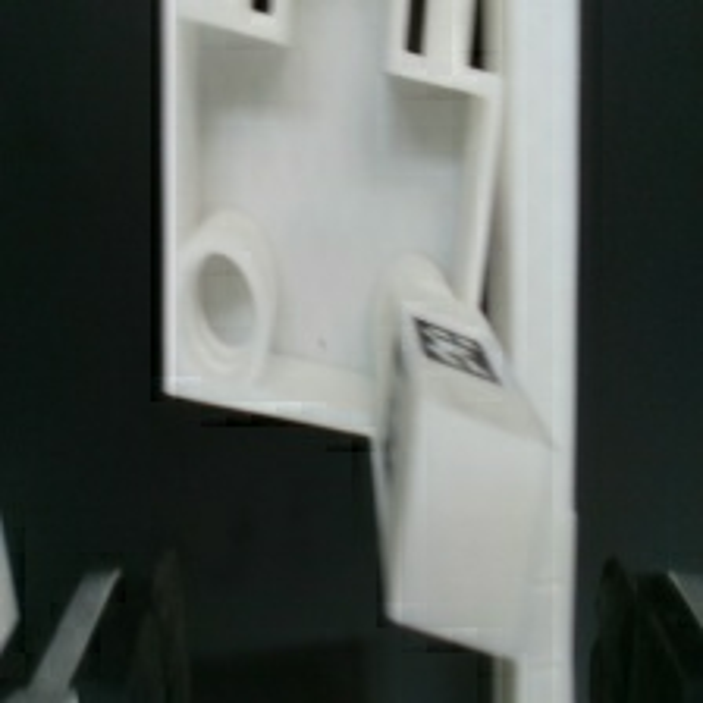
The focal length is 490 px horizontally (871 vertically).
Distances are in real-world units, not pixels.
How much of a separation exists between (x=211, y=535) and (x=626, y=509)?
0.17 metres

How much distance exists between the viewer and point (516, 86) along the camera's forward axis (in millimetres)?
151

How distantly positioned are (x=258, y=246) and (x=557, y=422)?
0.352 feet

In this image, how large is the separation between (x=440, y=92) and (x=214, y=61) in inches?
3.11

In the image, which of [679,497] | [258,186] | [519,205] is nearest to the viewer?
[519,205]

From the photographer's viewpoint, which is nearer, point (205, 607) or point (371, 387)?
point (371, 387)

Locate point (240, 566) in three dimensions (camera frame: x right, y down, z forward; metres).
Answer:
(-0.049, 0.052, 0.210)

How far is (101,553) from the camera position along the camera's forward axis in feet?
0.68

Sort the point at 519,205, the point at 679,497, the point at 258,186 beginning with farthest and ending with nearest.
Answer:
1. the point at 679,497
2. the point at 258,186
3. the point at 519,205

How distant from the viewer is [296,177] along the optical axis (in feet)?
0.59

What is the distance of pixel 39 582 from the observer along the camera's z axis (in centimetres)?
20.8

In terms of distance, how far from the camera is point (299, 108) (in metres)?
0.17

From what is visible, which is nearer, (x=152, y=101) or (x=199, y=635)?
(x=152, y=101)

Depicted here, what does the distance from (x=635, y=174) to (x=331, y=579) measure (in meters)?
0.15

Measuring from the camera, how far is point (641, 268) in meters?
0.19

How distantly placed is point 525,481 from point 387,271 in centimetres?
9.0

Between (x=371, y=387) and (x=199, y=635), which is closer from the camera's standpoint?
(x=371, y=387)

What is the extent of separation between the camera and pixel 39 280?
0.19 m

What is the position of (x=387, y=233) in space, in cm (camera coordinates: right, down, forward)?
(1.2, -2.3, 18.4)

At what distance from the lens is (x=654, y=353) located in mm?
197

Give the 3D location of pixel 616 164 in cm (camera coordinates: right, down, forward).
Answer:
(9.6, -3.8, 18.4)

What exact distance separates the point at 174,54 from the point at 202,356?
0.06 meters

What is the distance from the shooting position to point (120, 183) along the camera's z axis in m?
0.18
